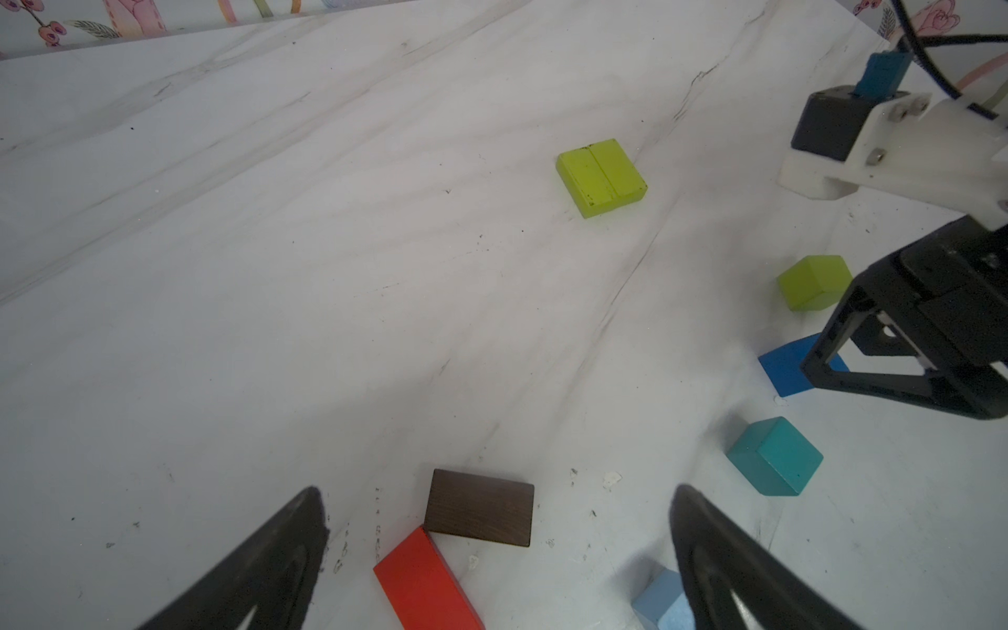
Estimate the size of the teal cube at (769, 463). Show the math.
Physical span ≈ 4.1 cm
Edges: (750, 483), (800, 433)
Span in pixels = √((800 - 750)² + (483 - 433)²) = 71 px
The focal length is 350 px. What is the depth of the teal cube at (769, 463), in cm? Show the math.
Depth = focal length × physical span / span in pixels = 350 × 4.1 / 71 = 20.2 cm
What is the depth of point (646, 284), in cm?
28.5
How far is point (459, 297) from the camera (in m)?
0.269
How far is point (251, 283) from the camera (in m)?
0.262
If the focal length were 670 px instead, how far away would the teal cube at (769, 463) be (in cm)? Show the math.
Depth = focal length × physical span / span in pixels = 670 × 4.1 / 71 = 38.7 cm
